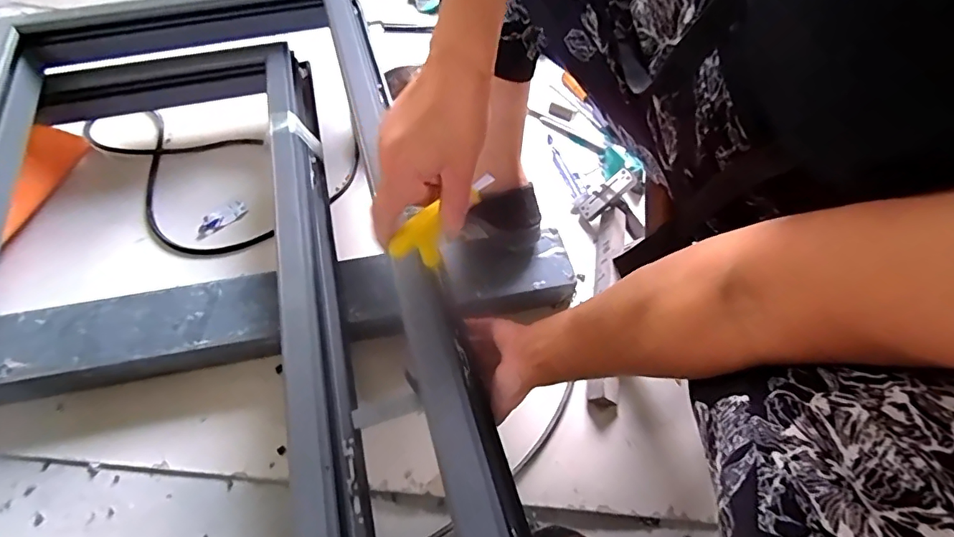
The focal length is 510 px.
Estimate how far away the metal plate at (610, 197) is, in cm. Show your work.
Edge pixels: (580, 216), (632, 173)
True size ≈ 10.6 cm
Apparent size = sqrt((632 - 580)^2 + (216 - 173)^2) = 67 px
Depth = focal length * true size / apparent size = 510 * 10.6 / 67 = 80.7 cm
